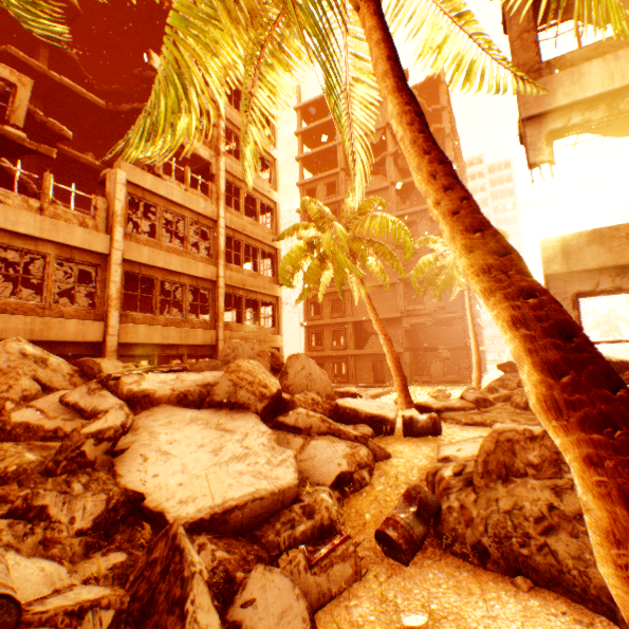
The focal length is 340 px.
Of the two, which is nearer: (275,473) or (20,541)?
(20,541)

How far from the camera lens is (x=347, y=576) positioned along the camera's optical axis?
4222 millimetres

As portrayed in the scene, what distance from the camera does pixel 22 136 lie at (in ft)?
32.3

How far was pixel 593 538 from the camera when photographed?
126 cm

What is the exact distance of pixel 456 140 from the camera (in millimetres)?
39671

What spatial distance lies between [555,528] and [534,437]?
4.26 ft

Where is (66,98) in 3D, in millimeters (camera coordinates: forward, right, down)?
(16403, -12226, -10629)

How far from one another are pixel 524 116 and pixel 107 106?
19735 millimetres

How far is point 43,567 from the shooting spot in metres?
3.51

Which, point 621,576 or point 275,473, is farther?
point 275,473

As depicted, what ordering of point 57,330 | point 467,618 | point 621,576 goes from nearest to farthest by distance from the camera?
point 621,576, point 467,618, point 57,330

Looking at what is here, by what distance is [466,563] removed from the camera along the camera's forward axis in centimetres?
437

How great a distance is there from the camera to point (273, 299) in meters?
20.0

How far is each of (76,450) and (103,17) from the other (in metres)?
24.2

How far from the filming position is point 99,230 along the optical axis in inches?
454

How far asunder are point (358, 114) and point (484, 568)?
6.28 meters

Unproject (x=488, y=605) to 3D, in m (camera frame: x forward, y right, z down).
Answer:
(3.66, 1.85, 3.07)

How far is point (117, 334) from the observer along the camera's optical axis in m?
11.6

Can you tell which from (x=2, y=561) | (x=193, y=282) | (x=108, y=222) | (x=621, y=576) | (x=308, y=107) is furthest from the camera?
(x=308, y=107)

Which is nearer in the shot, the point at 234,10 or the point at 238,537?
the point at 234,10

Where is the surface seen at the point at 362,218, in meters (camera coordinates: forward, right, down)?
(16.36, 2.31, -4.71)

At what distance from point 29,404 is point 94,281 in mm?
12263

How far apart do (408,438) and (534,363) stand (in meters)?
7.40
